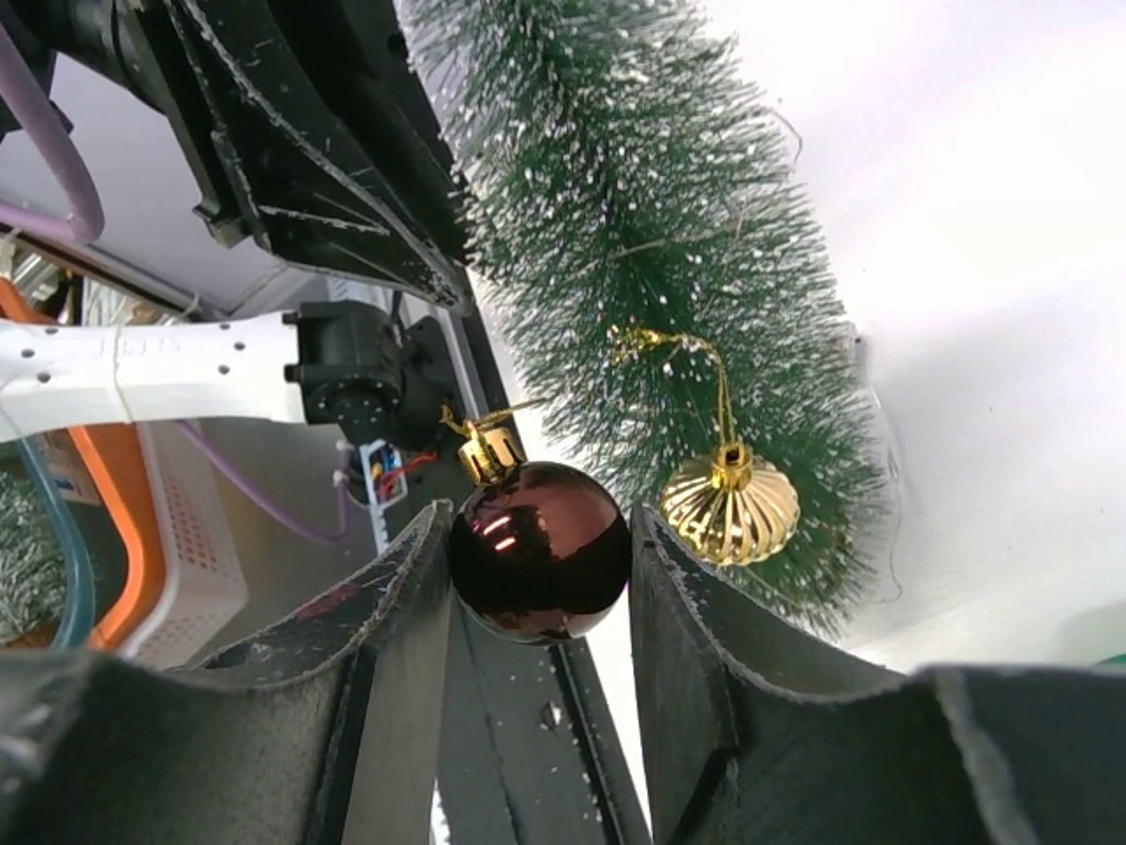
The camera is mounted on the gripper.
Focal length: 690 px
Question: In a depth map where nearer surfaces are rendered brighter, which of the gold ribbed ornament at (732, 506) or the dark red bauble would appear brighter?
(1) the gold ribbed ornament
(2) the dark red bauble
Answer: (2) the dark red bauble

Question: If something struck the gold ribbed ornament on its right as seen in the photo, would the gold ribbed ornament move toward the middle or the edge of the frame?
(1) the edge
(2) the middle
Answer: (2) the middle

Question: If they were matching objects, which would take up fewer pixels in this wrist-camera shot, the dark red bauble or the gold ribbed ornament?
(1) the gold ribbed ornament
(2) the dark red bauble
Answer: (1) the gold ribbed ornament

Question: If sunlight bounced off a mirror at the dark red bauble and landed on the gold ribbed ornament, which way in the frame would the reflected light travel, left or right?
(1) right
(2) left
Answer: (1) right

